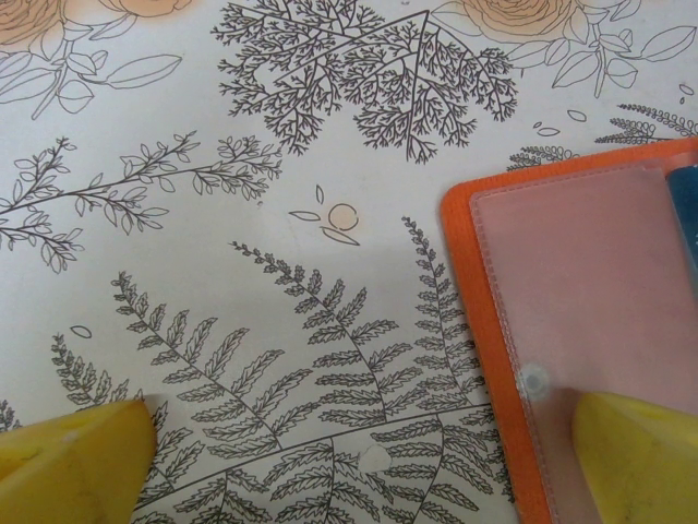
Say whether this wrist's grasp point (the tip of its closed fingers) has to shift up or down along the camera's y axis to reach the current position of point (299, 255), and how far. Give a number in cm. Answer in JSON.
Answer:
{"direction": "up", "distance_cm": 3.6}

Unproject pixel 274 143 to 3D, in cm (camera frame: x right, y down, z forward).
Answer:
(-2.1, -3.1, 11.2)

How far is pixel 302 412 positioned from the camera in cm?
9.8

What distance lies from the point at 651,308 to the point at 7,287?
0.156 metres

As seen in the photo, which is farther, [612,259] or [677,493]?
[612,259]

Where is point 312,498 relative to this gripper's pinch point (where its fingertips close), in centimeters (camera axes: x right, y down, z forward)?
(-1.1, 1.8, 0.1)

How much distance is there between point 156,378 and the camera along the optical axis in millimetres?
98

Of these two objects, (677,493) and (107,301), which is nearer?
(677,493)

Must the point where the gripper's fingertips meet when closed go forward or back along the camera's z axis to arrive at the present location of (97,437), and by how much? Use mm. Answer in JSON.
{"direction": "back", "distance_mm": 17}

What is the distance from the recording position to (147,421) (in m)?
0.093

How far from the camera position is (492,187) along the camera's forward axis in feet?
0.356

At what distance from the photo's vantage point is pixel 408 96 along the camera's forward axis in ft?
0.383

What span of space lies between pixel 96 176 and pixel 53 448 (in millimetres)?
67

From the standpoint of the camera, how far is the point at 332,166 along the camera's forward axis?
111 millimetres

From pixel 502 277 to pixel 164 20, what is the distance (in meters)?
0.116

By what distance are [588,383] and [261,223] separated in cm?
8.8

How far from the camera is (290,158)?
0.111 metres

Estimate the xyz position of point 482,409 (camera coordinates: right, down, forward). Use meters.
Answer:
(0.031, 0.035, 0.100)

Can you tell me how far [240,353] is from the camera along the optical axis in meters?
0.100

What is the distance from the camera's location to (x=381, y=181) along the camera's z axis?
0.364ft

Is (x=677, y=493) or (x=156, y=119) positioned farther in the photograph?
(x=156, y=119)

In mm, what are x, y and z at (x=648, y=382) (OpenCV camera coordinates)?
(70, 28, 99)

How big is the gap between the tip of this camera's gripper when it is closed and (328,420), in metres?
0.009

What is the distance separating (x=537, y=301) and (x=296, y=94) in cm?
8.3

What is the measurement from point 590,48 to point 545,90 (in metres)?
0.021
